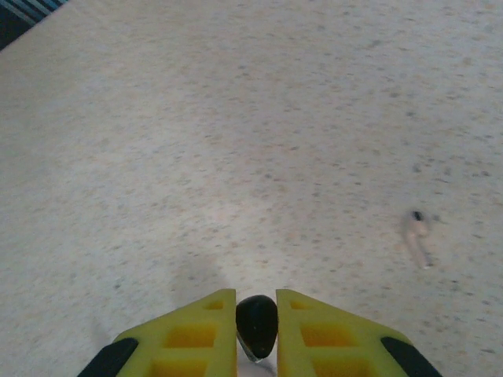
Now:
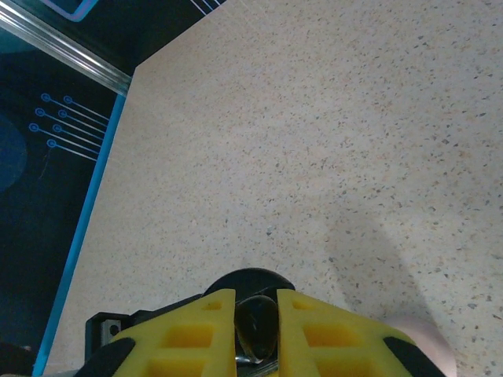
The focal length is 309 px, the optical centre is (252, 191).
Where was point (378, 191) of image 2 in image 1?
[215, 231]
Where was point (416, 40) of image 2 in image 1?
[237, 70]
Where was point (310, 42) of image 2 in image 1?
[144, 66]
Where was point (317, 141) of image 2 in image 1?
[156, 179]
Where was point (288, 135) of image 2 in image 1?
[129, 172]
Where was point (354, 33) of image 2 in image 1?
[183, 59]
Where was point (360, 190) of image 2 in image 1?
[199, 231]
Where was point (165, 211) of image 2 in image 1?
[3, 270]
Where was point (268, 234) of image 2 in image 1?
[117, 287]
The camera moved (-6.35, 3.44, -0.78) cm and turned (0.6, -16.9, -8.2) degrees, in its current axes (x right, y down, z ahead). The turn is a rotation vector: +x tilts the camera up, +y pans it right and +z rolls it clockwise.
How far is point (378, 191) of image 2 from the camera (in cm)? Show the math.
In image 1: (215, 231)
Lens distortion: small
Without the rotation = (215, 231) rotated by (-0.6, 16.9, 8.2) degrees = (301, 235)
Parallax in x = 301 - 378 = -77 px
Pixels from centre = 301 - 252 = 49 px
Depth = (focal length * move right - pixels from centre * move ahead) / parallax = (309 * (-6.35) - 49 * (-0.78)) / (-77) = (-1962.15 - (-38.22)) / (-77) = -1923.93 / (-77) = 25.0 cm
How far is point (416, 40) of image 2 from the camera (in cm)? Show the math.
In image 1: (237, 70)
Lens distortion: small
Without the rotation = (237, 70) rotated by (-0.6, 16.9, 8.2) degrees = (347, 75)
Parallax in x = 347 - 416 = -69 px
Pixels from centre = 347 - 252 = 95 px
Depth = (focal length * move right - pixels from centre * move ahead) / parallax = (309 * (-6.35) - 95 * (-0.78)) / (-69) = (-1962.15 - (-74.1)) / (-69) = -1888.05 / (-69) = 27.4 cm
